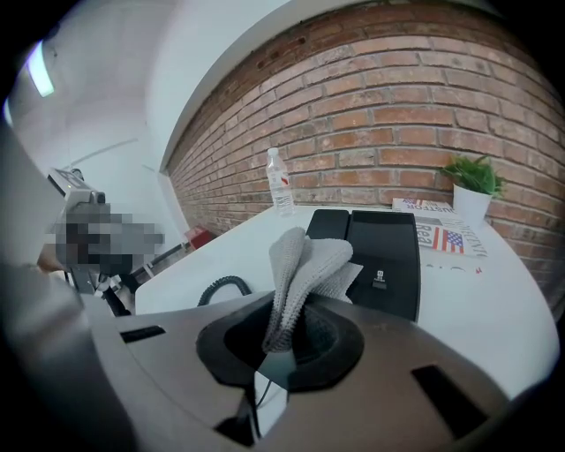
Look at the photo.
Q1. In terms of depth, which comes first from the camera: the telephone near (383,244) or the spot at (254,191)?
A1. The telephone near (383,244) is nearer.

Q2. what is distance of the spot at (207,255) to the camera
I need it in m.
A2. The depth is 0.326 m.

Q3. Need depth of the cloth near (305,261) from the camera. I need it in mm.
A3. Somewhere near 103 mm.

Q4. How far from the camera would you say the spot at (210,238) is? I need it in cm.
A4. I'd estimate 122.6 cm.

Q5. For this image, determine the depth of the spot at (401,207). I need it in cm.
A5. Close to 27.7 cm.

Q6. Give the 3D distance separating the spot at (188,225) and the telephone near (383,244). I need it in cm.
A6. About 272.7 cm.

